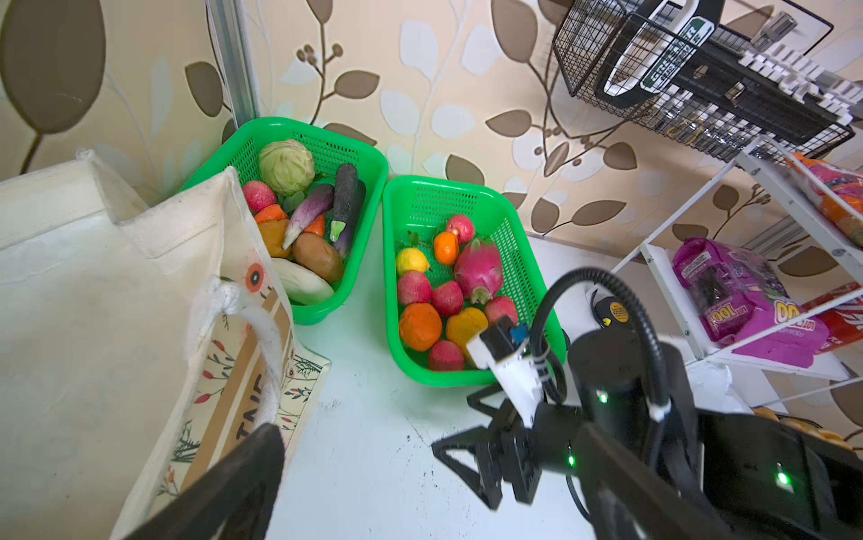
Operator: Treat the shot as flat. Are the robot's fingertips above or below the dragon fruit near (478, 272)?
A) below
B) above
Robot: A
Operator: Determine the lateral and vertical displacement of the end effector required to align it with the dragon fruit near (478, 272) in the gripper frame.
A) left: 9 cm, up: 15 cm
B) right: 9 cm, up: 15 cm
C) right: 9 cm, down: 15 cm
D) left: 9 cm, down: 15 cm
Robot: C
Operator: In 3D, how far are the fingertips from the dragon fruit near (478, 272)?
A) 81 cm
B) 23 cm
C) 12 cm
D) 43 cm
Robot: D
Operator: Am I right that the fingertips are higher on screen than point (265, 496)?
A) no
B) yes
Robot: B
